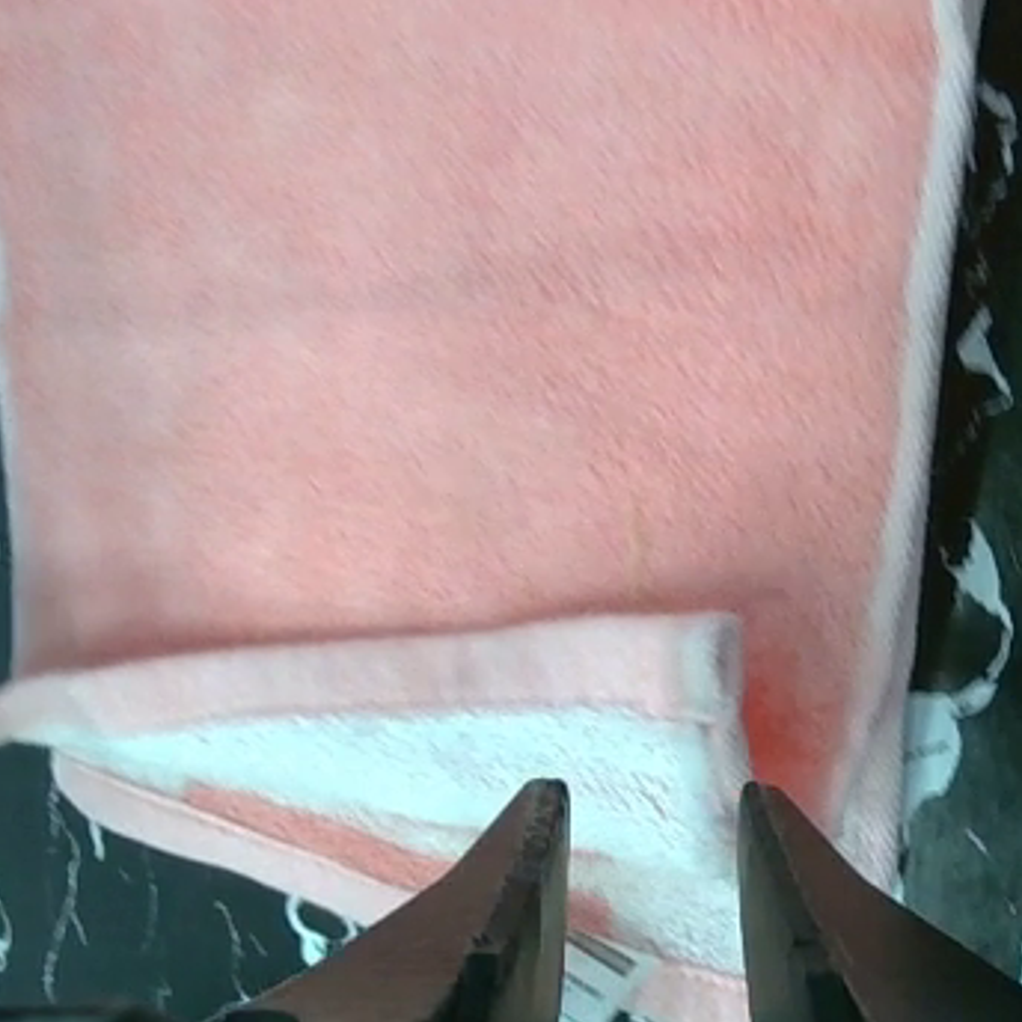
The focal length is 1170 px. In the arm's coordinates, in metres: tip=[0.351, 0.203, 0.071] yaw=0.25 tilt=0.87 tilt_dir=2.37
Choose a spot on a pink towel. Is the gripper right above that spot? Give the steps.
Pink towel: at (464, 292)
Where the gripper would land: (812, 739)
Gap right in the image ≈ -0.067 m
Gap up in the image ≈ 0.076 m
Image right, in the arm's axes = (cos(yaw), sin(yaw)) = (cos(0.25), sin(0.25)) = (0.969, 0.247)
Image up, in the arm's axes = (-sin(yaw), cos(yaw)) = (-0.247, 0.969)
Move = gap right * image right + gap up * image up = -0.067 * (0.969, 0.247) + 0.076 * (-0.247, 0.969) = (-0.084, 0.057) m
New position = tip + move = (0.351, 0.203) + (-0.084, 0.057) = (0.267, 0.260) m
Length of the move = sqrt((-0.084)^2 + 0.057^2) = 0.102 m
Lined up (within 0.02 m)? 0.102 >= 0.02, so no
